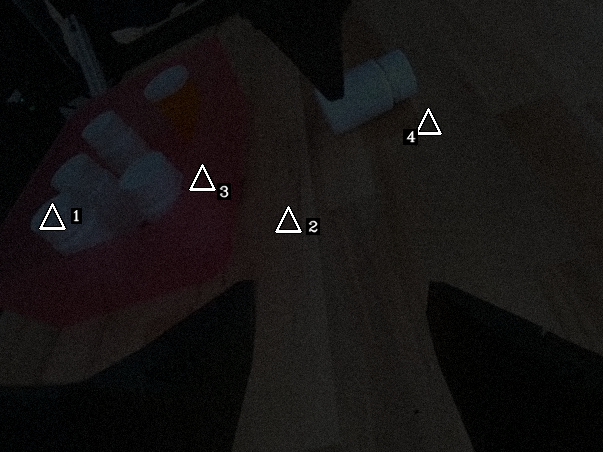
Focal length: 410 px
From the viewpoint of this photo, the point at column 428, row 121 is 29 cm away.
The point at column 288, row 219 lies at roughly 29 cm from the camera.
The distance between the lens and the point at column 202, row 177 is 28 cm.
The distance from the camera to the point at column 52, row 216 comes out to 29 cm.
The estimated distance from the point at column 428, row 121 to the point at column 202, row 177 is 16 cm.
